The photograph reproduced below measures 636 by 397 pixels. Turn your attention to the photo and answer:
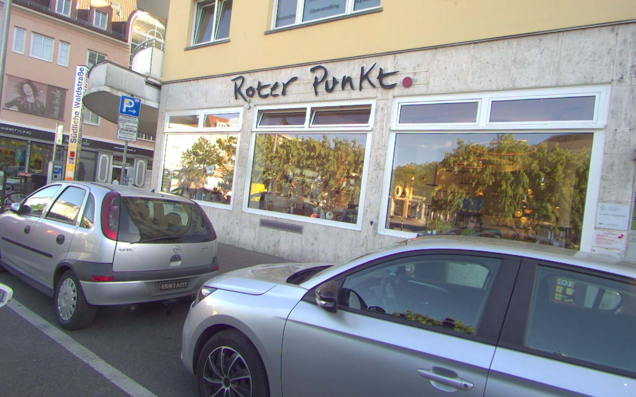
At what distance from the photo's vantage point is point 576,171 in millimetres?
7337

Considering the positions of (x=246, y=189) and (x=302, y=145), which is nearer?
(x=246, y=189)

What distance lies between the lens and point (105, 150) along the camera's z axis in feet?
78.8

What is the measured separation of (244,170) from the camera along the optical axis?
8241 mm

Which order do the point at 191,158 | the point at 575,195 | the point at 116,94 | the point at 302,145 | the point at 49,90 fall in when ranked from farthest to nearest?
the point at 49,90, the point at 302,145, the point at 191,158, the point at 116,94, the point at 575,195

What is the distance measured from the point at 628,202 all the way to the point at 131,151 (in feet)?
91.9

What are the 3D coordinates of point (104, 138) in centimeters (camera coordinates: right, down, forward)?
(-1577, -488, 2397)

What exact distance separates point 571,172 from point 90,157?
2789 centimetres

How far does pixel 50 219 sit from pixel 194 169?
7716 mm

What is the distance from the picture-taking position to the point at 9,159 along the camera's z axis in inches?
992

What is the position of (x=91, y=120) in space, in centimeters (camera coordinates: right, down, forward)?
(-1650, -607, 2367)

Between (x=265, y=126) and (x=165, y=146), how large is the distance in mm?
3622

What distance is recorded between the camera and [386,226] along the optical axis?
6317mm

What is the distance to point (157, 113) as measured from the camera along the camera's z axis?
427 inches

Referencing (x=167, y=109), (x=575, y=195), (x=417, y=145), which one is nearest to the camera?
(x=575, y=195)

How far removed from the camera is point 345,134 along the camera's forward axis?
7033 mm

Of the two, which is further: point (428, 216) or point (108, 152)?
point (108, 152)

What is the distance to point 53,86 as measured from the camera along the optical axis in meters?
22.0

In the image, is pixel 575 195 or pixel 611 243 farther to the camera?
pixel 575 195

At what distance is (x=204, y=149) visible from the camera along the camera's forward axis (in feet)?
37.4

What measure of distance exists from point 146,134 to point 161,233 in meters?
14.7

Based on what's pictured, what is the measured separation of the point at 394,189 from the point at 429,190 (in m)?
4.99

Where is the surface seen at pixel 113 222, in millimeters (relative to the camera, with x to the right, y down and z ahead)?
(-2100, 151, 3335)
